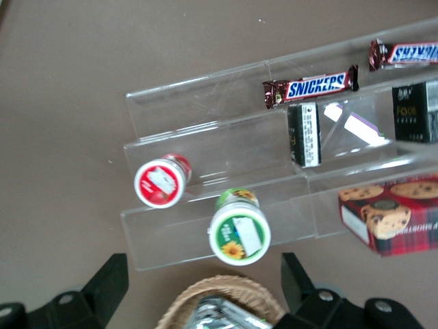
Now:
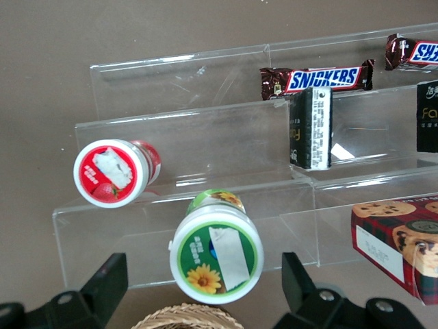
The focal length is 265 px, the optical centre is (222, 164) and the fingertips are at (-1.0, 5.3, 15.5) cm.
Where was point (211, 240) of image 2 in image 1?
[234, 226]
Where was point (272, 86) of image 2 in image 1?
[273, 95]
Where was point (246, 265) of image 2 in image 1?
[258, 240]
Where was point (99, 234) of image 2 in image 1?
[155, 226]
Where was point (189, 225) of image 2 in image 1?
[220, 217]
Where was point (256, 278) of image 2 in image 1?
[266, 247]
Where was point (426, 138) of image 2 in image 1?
[401, 131]
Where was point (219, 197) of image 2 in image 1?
[238, 194]
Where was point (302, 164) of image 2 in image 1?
[299, 162]
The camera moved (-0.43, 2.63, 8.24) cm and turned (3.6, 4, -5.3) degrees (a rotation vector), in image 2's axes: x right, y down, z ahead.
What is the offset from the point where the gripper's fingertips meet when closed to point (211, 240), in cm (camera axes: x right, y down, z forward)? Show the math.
In image 1: (234, 226)
Lens distortion: small
Corrected for the turn = (234, 226) rotated by (-3.6, -4, 5.3) degrees = (209, 244)
Shift in y = 244 - 240 = 4 px, too small to triangulate
Estimated depth ~ 14.6 cm
Right of the camera = (x - centre x) * depth / focal length = (211 - 222) * 14.6 / 265 = -0.6 cm
Down from the camera = (y - centre y) * depth / focal length = (240 - 164) * 14.6 / 265 = 4.2 cm
From the fingertips = (right, down, depth) - fingertips = (-0.6, 4.2, 14.6) - (-1.0, 5.3, 15.5) = (0.4, -1.1, -0.9) cm
Would closing now pinch that exact spot? maybe
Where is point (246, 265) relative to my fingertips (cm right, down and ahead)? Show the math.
In image 1: (258, 240)
Lens distortion: small
Corrected for the turn = (258, 240) rotated by (-3.6, -4, 5.3) degrees = (232, 260)
Shift in x = 232 - 246 = -14 px
Pixels from centre = 232 - 222 = 10 px
Depth = (focal length * move right - pixels from centre * move ahead) / shift = (265 * (-0.43) - 10 * 8.24) / (-14) = (-113.95 - 82.4) / (-14) = -196.35 / (-14) = 14.0 cm
Right of the camera = (x - centre x) * depth / focal length = (246 - 222) * 14.0 / 265 = 1.3 cm
Down from the camera = (y - centre y) * depth / focal length = (265 - 164) * 14.0 / 265 = 5.3 cm
From the fingertips = (right, down, depth) - fingertips = (1.3, 5.3, 14.0) - (-1.0, 5.3, 15.5) = (2.3, 0.0, -1.5) cm
Would closing now pinch that exact spot? maybe
